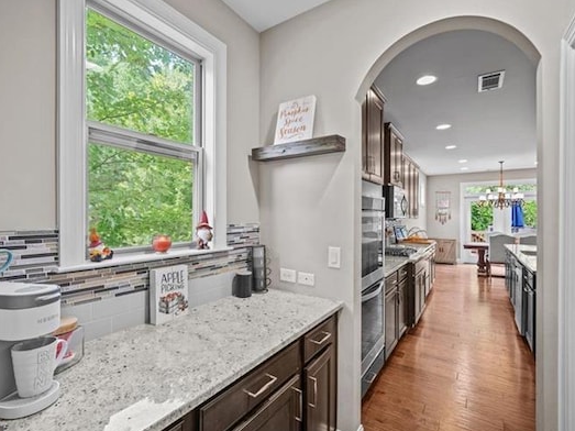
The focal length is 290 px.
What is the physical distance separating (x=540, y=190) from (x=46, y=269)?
6.75 feet

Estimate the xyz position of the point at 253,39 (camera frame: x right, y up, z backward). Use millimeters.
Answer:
(-251, 1292, -2122)

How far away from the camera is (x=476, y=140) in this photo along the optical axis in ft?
16.5

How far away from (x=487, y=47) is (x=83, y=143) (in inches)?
113

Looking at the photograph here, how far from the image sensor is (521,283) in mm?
3275

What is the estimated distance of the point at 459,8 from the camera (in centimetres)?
143

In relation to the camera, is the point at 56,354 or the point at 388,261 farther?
the point at 388,261

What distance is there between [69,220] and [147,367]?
658mm

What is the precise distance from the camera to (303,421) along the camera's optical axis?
56.3 inches

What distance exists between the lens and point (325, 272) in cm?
185

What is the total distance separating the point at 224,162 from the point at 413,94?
7.87ft

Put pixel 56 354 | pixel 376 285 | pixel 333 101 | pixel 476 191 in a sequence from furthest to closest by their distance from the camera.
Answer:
1. pixel 476 191
2. pixel 376 285
3. pixel 333 101
4. pixel 56 354

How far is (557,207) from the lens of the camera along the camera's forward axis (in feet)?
3.87

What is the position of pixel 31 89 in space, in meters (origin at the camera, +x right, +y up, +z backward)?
(-0.96, 0.47, -1.08)

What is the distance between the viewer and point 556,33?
1.20 m

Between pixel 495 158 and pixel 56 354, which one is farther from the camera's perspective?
pixel 495 158

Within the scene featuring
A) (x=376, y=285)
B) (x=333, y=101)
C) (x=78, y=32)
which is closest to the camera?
(x=78, y=32)

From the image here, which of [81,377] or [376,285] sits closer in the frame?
[81,377]

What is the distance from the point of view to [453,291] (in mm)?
5489

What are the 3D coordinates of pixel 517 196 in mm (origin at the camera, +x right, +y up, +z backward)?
(6326, 529, -8013)

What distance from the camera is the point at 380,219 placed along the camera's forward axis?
8.48 feet

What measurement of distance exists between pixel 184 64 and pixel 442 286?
6.12m

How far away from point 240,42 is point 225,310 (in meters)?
1.77
